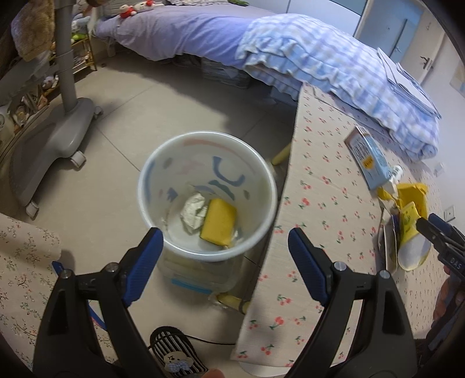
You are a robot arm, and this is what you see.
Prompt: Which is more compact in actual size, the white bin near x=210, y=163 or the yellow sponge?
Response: the yellow sponge

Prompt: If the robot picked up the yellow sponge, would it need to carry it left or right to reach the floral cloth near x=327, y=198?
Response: right

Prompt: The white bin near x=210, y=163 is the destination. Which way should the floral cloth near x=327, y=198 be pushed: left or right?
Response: left

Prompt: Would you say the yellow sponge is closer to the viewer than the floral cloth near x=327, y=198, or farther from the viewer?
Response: farther

